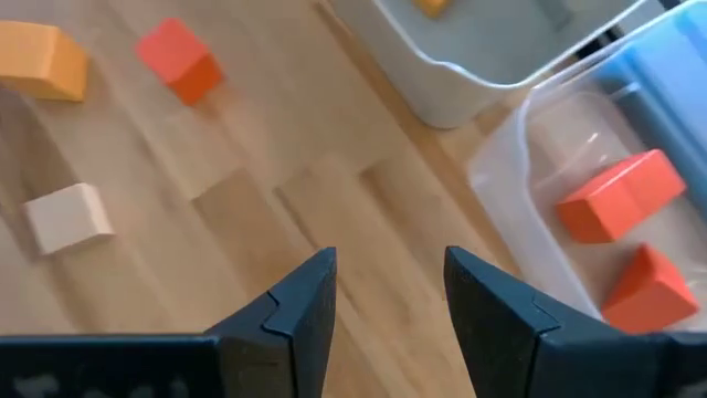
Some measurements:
Input: In the wrist cam, what up/down offset separates the end effector's pointing axis from the orange block at (172, 51)? [inches]
Output: 2.5 up
Input: The red block at (636, 187): still ahead of the fingertips after they advance 8 inches in the direction they face?
Output: nope
Input: Which way must you shift to be aligned with the orange block at (172, 51): left or right?
Output: left
Input: Would a 2.2 inches advance of the TCP along its approach vector fall short of the orange block at (172, 51)?
Output: yep
Input: Would you say the red block at (636, 187) is left or right of the gripper?
Output: right
